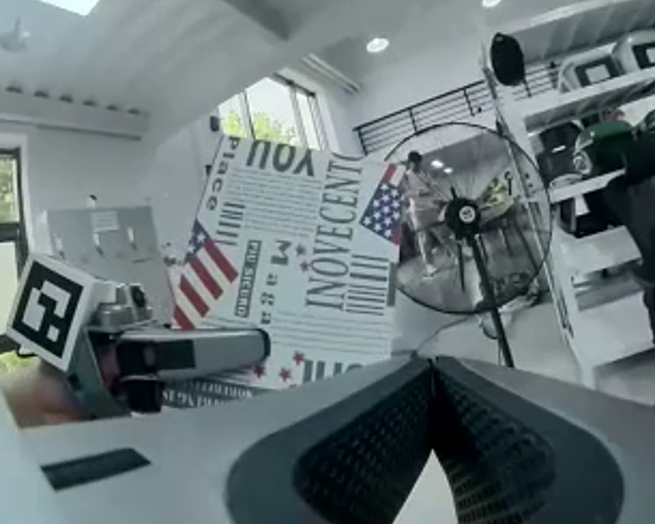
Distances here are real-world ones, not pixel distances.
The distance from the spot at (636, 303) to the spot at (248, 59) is 3.40 m.
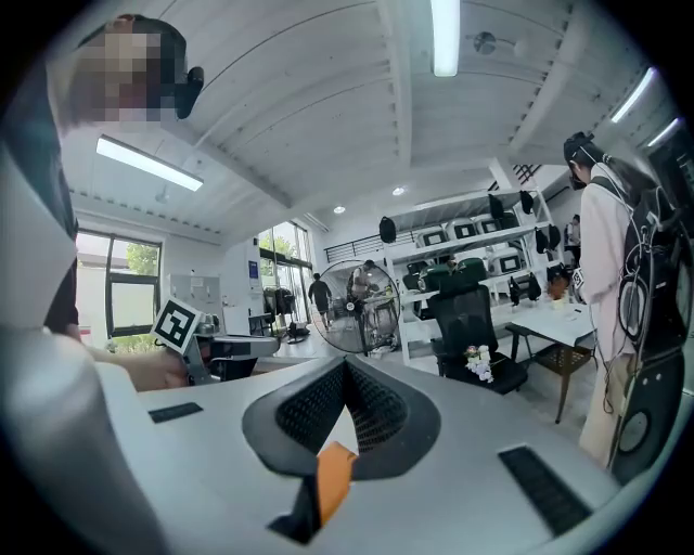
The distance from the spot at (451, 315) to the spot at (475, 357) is 0.38 m.
